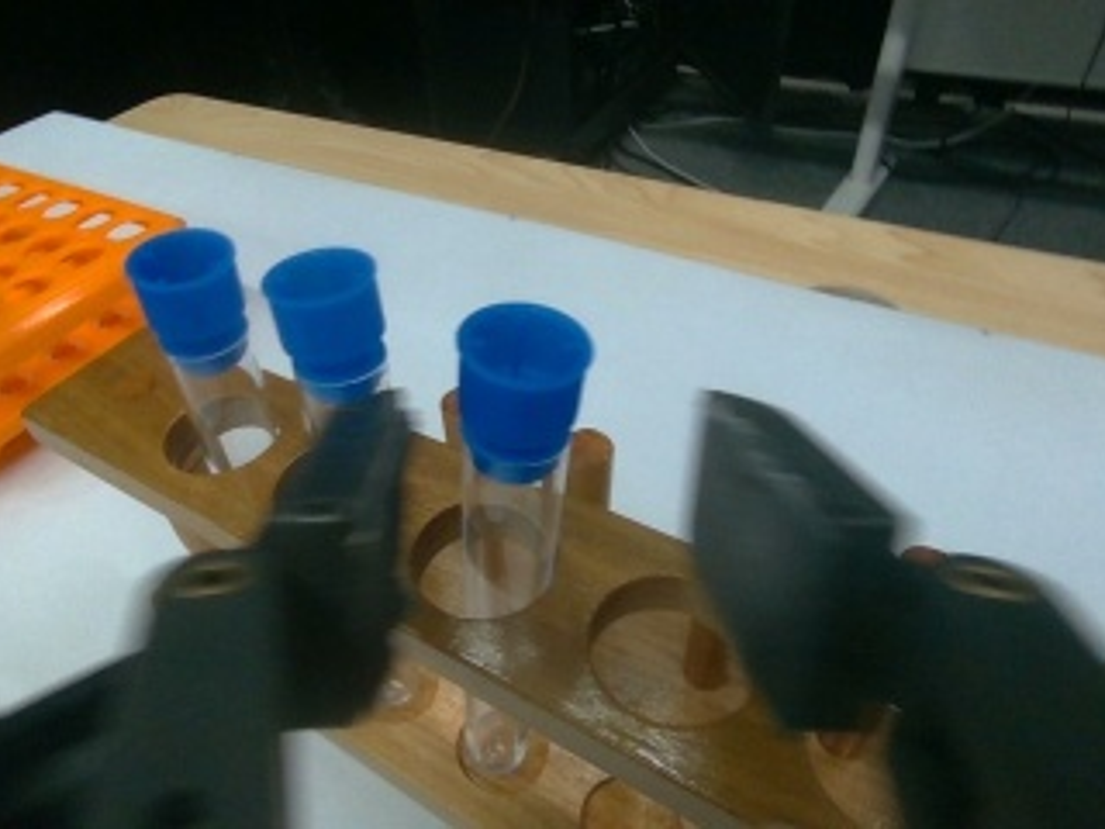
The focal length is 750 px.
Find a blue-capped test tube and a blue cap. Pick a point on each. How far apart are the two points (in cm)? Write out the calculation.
Blue-capped test tube: at (184, 260), depth ≈ 11.7 cm
Blue cap: at (523, 347), depth ≈ 9.0 cm
Difference in the image plane ≈ 5.4 cm
Depth difference = 11.7 - 9.0 = 2.7 cm
Distance = √(difference in the image plane² + depth difference²) = √(5.4² + 2.7²) = 6.0 cm
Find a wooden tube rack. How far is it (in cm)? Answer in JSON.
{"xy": [661, 751], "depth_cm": 9.2}
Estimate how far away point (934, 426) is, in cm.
23.7
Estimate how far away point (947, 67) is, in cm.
135.8
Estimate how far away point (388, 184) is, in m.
0.446
